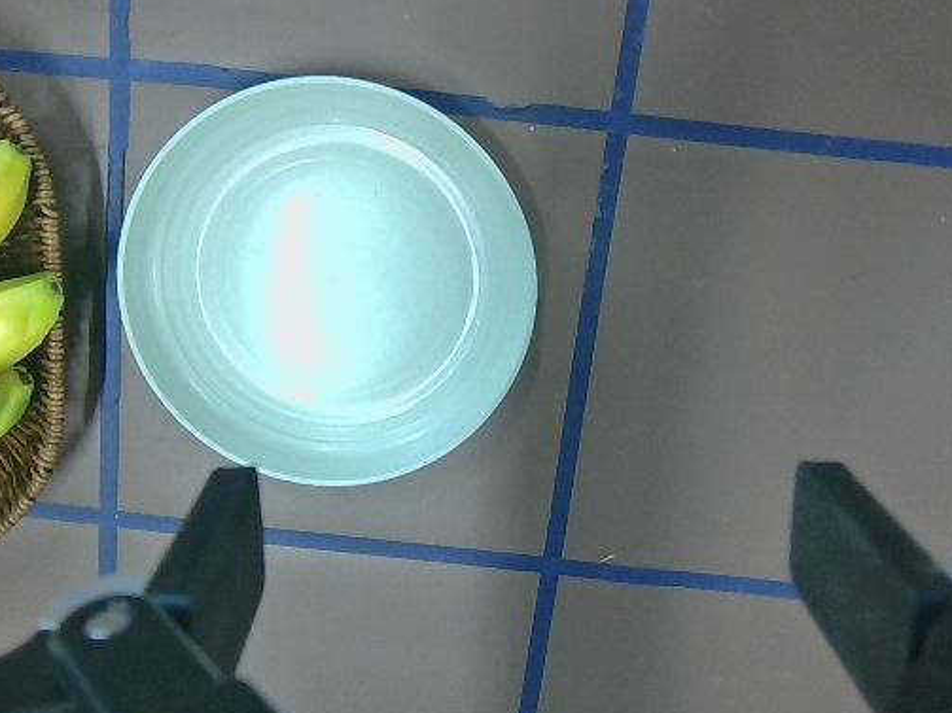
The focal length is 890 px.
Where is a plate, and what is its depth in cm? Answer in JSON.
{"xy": [326, 254], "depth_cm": 43.1}
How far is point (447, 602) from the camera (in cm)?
48.4
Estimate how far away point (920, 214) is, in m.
0.428
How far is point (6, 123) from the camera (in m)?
0.386
